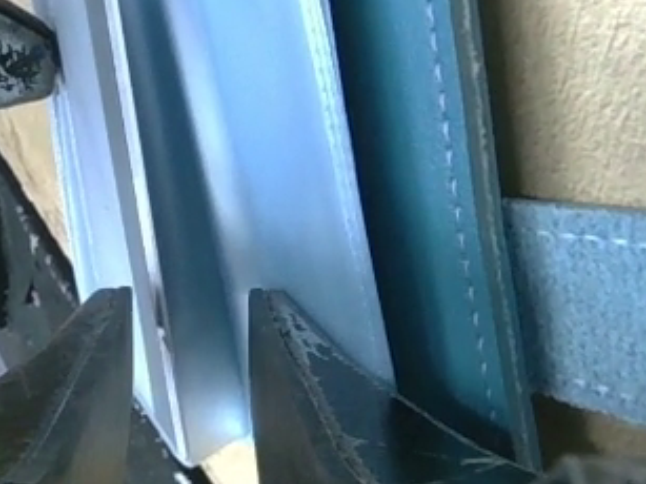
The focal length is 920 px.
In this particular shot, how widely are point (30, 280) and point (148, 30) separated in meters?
0.213

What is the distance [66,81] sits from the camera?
182 mm

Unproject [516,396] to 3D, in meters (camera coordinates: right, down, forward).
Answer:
(0.020, 0.016, 0.100)

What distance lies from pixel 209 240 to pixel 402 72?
0.207ft

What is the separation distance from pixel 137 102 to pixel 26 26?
49mm

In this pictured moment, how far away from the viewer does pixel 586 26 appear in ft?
0.277

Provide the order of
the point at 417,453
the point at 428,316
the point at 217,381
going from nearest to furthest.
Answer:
1. the point at 417,453
2. the point at 428,316
3. the point at 217,381

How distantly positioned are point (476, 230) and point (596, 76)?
19 millimetres

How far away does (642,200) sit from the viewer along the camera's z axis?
8.6cm

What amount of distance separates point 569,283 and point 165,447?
17.3 centimetres

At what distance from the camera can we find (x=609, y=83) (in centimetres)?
8.5

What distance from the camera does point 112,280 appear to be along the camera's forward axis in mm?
181

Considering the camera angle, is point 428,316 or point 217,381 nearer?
point 428,316

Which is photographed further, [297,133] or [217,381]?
[217,381]

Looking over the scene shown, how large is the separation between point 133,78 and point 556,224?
0.078m

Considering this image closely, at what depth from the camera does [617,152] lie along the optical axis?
8.6 centimetres

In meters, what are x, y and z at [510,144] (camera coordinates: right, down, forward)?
(0.019, -0.010, 0.098)

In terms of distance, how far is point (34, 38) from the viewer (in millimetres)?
177

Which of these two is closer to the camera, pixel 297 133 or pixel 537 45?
pixel 537 45

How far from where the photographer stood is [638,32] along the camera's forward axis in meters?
0.080

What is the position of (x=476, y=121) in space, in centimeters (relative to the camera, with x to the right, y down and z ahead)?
(1.5, -1.2, 9.2)

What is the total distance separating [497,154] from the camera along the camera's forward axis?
0.328 feet

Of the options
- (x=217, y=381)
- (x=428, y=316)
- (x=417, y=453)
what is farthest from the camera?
(x=217, y=381)
